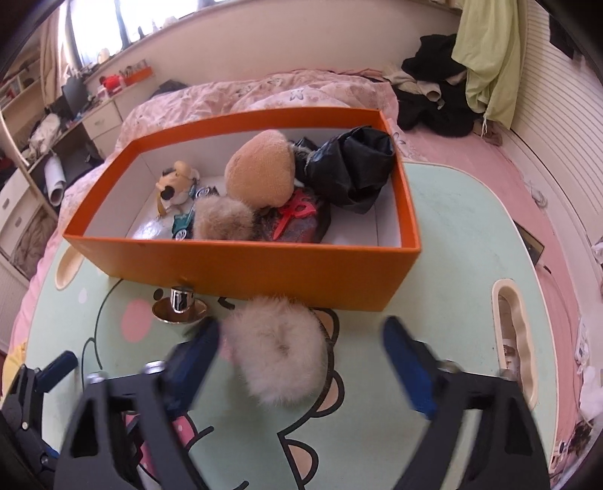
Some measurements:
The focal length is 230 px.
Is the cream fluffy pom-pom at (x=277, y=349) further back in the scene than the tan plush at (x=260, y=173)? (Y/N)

N

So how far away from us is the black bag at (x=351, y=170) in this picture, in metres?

approximately 0.123 metres

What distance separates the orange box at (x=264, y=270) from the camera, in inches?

approximately 4.2 inches

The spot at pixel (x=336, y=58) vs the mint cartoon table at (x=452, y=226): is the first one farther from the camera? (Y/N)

Y

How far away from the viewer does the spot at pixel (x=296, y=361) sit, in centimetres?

approximately 10.4 centimetres

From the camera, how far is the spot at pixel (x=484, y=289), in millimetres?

approximately 135 millimetres

